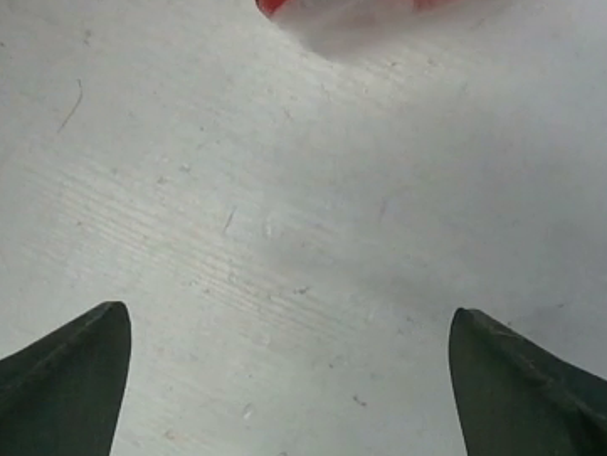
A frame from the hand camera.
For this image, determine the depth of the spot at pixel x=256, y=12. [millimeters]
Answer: 218 mm.
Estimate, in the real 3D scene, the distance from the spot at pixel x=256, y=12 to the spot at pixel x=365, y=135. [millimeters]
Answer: 54 mm.
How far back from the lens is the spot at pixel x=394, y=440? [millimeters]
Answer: 236 mm.
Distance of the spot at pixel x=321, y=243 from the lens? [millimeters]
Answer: 228 mm.
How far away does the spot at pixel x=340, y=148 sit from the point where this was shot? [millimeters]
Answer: 221 mm.
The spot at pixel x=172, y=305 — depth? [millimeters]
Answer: 240 mm.
